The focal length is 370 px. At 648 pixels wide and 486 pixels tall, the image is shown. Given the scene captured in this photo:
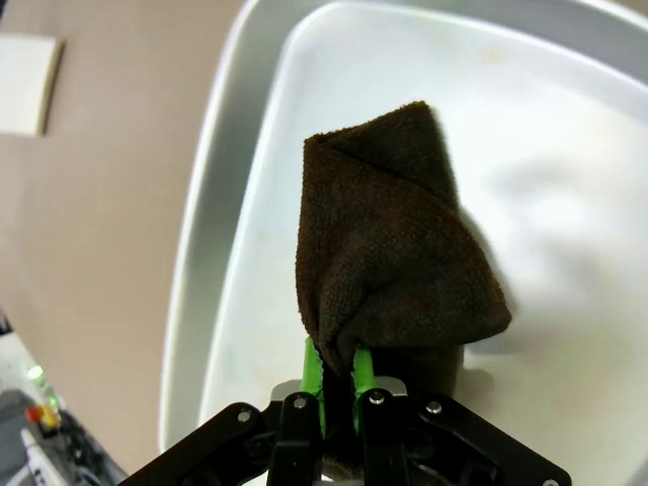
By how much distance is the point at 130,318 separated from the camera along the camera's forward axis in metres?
0.25

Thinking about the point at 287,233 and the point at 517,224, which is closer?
the point at 517,224

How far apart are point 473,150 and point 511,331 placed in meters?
0.08

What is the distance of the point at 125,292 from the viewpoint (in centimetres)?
24.8

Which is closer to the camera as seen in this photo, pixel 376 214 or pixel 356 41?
pixel 376 214

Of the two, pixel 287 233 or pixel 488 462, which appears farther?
pixel 287 233

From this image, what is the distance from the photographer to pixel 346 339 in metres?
0.12

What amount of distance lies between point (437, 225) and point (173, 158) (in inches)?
6.44

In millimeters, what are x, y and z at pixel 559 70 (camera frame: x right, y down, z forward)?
(94, -72, 115)

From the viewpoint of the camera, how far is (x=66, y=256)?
29.1 cm

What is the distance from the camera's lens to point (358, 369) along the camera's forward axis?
0.11m

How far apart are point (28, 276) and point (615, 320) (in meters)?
0.55

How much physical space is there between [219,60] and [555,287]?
0.20 meters

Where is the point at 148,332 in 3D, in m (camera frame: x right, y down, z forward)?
(-0.127, 0.059, 0.241)

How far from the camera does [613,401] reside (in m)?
0.12

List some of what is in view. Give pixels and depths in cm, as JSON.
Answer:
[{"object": "cloth", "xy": [396, 253], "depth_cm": 12.1}, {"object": "tray", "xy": [201, 253], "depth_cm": 18.2}]

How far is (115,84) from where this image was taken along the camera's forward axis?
23.2 cm

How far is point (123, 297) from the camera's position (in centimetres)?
25.0
